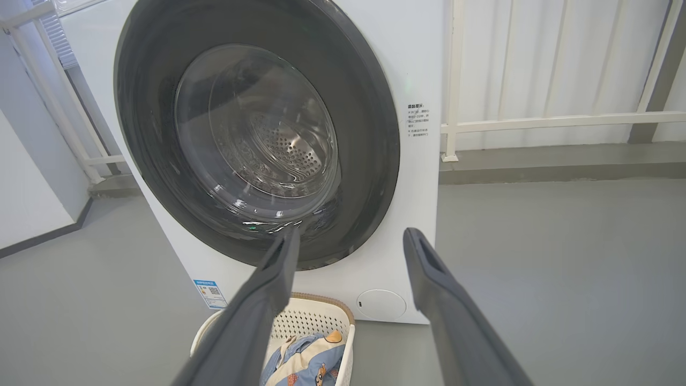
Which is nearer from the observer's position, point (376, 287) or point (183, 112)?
point (183, 112)

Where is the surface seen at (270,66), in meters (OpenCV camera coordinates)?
(-0.103, -0.183, 0.383)

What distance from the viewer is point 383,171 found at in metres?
0.367

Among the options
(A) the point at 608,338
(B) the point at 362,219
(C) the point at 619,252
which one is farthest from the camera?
(C) the point at 619,252

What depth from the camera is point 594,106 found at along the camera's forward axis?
1018 mm

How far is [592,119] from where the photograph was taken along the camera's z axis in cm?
103.4

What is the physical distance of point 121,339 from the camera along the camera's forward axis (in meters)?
0.676

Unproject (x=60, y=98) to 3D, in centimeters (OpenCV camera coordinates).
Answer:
(-147.5, -49.6, 132.0)

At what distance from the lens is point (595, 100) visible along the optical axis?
3.327ft

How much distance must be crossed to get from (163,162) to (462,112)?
112.4cm

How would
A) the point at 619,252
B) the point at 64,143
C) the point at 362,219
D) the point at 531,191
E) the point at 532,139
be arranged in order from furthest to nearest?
the point at 64,143, the point at 532,139, the point at 531,191, the point at 619,252, the point at 362,219

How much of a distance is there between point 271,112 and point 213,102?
10.2 centimetres

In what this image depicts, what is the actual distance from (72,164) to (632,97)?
106.29 inches

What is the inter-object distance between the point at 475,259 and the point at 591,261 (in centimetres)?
29.5

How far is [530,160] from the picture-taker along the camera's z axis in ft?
3.709

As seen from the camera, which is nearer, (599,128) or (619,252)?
(619,252)

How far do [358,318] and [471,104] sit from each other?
991 millimetres

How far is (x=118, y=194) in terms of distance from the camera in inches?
59.84

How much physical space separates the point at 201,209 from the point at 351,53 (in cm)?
38.8

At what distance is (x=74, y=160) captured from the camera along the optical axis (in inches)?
56.59

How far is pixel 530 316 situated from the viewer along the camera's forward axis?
0.578 m

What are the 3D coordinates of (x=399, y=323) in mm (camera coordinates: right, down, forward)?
(132, 301, 611)

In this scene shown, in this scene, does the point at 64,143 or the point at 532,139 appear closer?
the point at 532,139
